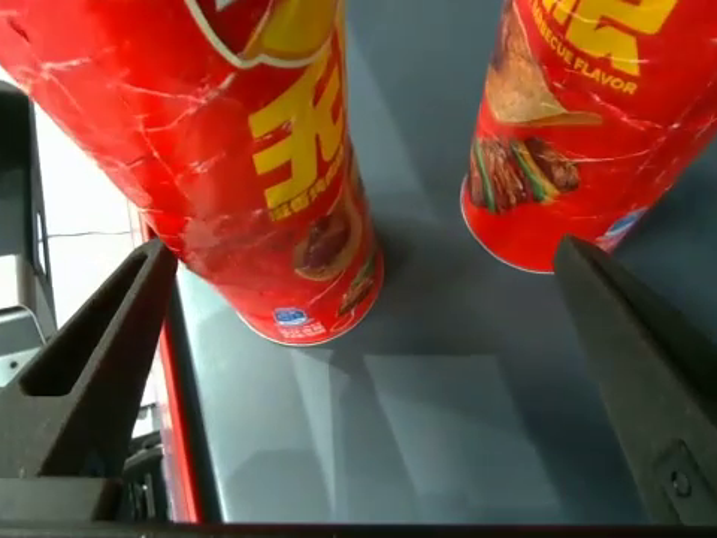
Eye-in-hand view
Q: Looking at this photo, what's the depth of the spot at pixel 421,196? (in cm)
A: roughly 22.8 cm
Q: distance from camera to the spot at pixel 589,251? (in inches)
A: roughly 4.5 in
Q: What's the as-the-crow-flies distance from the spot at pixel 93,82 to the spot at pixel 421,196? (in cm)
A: roughly 17.1 cm
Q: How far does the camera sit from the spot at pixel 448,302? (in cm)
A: roughly 20.8 cm
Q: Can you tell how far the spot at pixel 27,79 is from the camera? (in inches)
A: roughly 2.9 in
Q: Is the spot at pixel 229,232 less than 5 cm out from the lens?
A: nope
